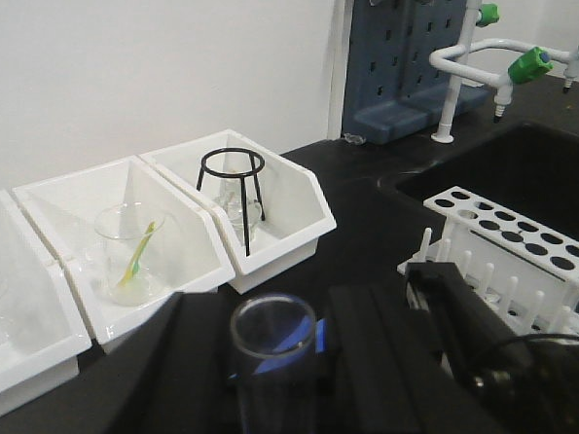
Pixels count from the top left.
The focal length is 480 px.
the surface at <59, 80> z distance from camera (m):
0.598
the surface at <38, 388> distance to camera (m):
0.452
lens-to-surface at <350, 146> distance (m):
0.973
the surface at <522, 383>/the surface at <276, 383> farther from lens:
surface at <522, 383>
